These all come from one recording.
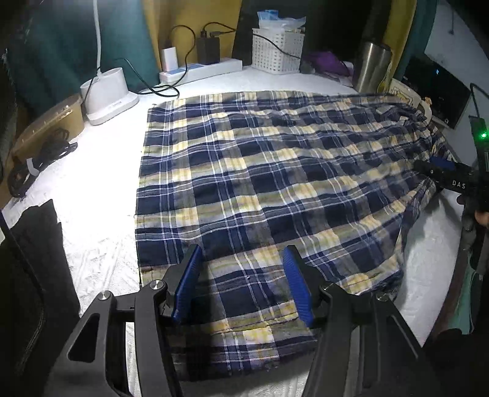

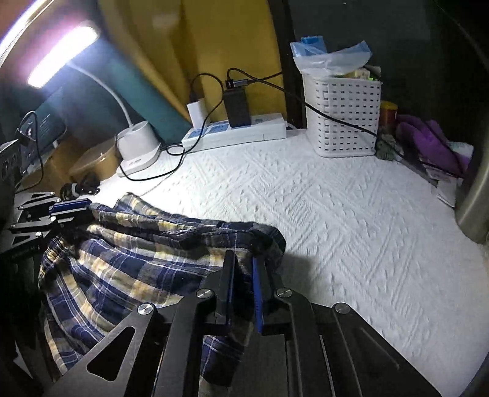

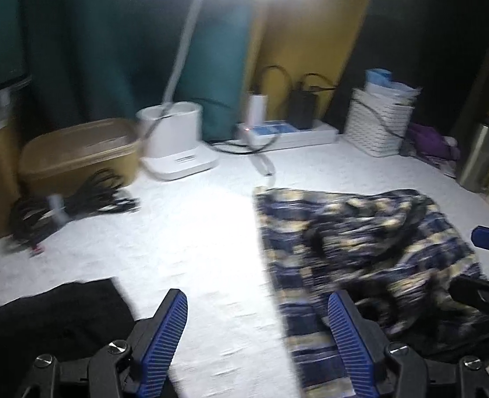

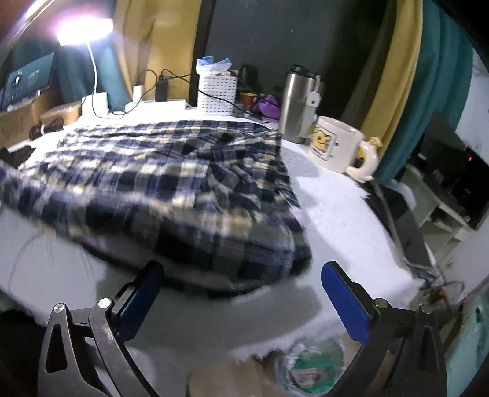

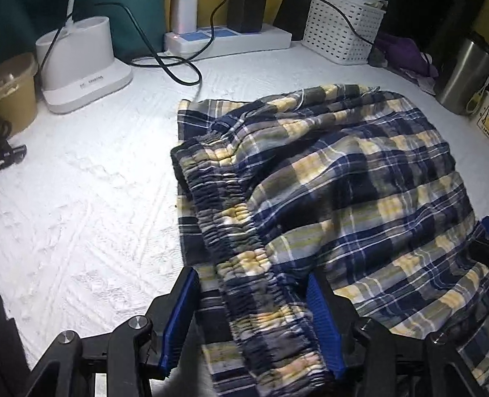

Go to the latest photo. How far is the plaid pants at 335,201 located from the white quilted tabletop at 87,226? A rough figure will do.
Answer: About 15 cm
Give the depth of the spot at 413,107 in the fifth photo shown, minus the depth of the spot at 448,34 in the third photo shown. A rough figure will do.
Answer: -29 cm
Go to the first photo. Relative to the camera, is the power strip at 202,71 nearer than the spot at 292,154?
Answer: No
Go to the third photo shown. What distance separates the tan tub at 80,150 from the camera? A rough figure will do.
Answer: About 27 cm
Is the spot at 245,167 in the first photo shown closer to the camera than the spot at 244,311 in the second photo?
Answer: No
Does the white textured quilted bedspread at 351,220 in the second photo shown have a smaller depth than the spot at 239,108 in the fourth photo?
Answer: Yes
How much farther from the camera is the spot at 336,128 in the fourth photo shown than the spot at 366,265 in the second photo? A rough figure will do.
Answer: 14 cm
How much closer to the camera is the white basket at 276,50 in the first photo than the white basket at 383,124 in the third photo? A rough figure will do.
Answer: 13 cm
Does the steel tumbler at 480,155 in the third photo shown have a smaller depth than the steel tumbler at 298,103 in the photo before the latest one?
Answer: No
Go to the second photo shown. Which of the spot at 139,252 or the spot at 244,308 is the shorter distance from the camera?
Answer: The spot at 244,308
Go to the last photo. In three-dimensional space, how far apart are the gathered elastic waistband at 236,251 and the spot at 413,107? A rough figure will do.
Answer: About 22 cm
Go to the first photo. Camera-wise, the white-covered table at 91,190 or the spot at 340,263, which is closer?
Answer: The spot at 340,263
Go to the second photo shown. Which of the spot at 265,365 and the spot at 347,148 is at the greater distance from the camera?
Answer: The spot at 347,148
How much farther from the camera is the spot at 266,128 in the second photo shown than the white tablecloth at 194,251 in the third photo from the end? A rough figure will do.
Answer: 5 cm
